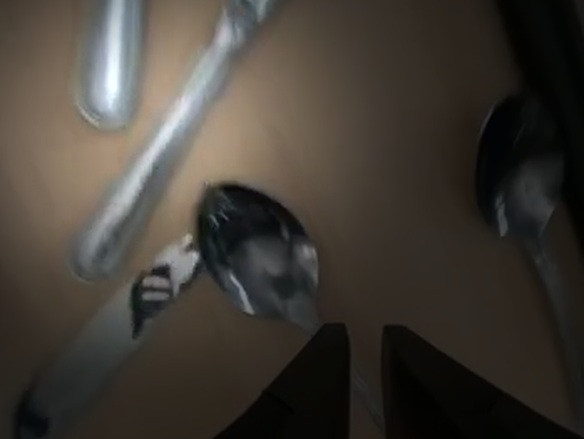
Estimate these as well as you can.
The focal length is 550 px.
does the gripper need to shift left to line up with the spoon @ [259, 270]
yes
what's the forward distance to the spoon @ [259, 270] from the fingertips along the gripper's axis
92 millimeters
